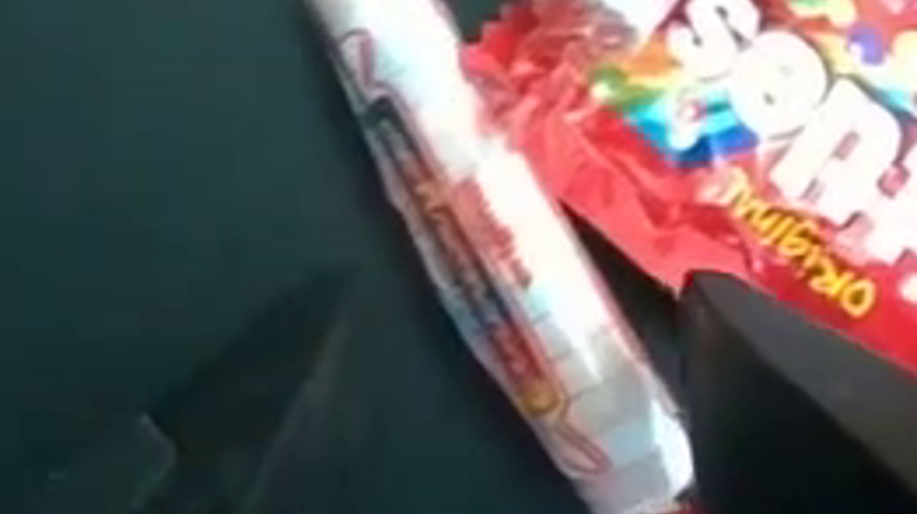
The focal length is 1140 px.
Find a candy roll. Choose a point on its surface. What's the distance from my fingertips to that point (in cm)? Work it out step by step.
Where the fingertips would meet: at (537, 316), depth ≈ 10.9 cm
Candy roll: at (488, 243), depth ≈ 10.9 cm
Forward = object depth - fingertip depth = 10.9 - 10.9 = 0.0 cm
Right of the fingertips ≈ -0.5 cm
Down from the fingertips ≈ -0.7 cm
Distance = sqrt(forward^2 + right^2 + down^2) = sqrt(0.0^2 + (-0.5)^2 + (-0.7)^2) = 0.9 cm
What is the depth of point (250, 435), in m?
0.07
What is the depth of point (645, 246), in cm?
11.5
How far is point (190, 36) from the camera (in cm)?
12.1
